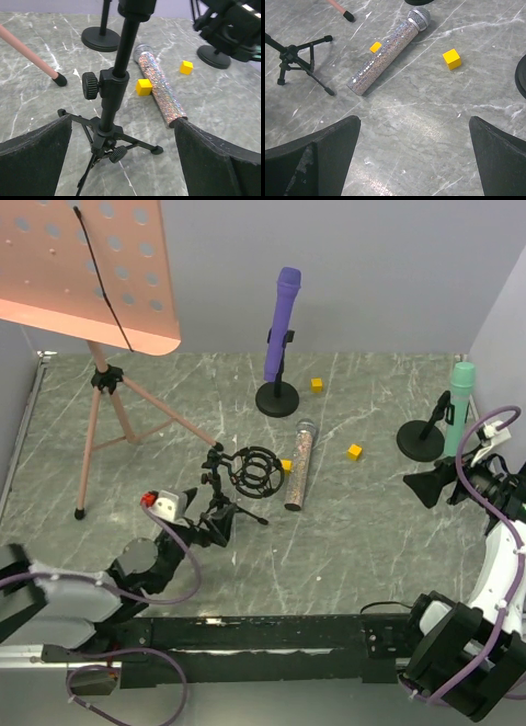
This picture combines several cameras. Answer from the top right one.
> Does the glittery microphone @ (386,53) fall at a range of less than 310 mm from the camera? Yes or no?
No.
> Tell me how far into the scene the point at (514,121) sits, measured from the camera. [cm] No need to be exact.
The point at (514,121) sits about 28 cm away.
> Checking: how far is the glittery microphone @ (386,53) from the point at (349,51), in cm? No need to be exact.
Straight line: 14 cm.
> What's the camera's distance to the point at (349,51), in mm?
About 491 mm from the camera.
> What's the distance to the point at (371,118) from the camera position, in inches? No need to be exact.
Around 15 in.
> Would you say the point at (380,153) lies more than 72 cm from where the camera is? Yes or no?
No.
